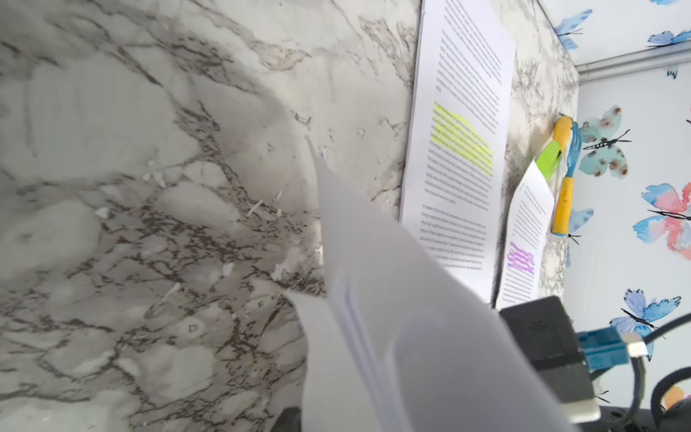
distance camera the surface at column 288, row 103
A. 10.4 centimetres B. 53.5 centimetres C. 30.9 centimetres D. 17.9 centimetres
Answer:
D.
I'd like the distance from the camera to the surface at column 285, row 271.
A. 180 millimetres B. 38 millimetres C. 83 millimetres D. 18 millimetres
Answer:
A.
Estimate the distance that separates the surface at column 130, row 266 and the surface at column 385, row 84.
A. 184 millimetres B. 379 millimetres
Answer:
A.
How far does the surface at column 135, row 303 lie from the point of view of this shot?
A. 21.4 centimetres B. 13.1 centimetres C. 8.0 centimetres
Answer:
B.
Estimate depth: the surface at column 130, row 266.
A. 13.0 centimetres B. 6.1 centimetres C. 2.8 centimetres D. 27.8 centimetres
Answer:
A.
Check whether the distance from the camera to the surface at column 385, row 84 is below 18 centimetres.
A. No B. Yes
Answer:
A.
